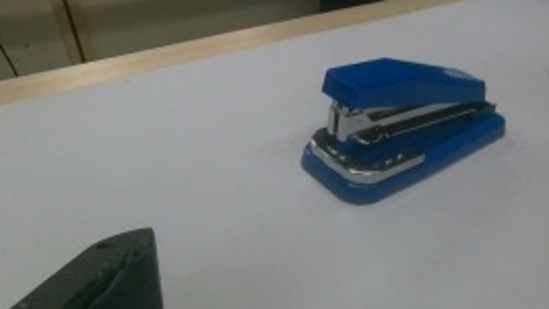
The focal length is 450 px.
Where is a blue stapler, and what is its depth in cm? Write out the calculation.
Position in the image: (411, 118)
Edges: (302, 160), (470, 76)
Span in the image = √((470 - 302)² + (160 - 76)²) = 188 px
Actual span ≈ 11.1 cm
Distance = focal length · actual span / span in the image = 450 · 11.1 / 188 = 26.6 cm
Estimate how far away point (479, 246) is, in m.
0.21
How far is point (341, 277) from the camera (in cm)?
19.7
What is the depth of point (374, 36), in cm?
42.4
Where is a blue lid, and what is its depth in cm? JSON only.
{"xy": [384, 81], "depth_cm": 21.9}
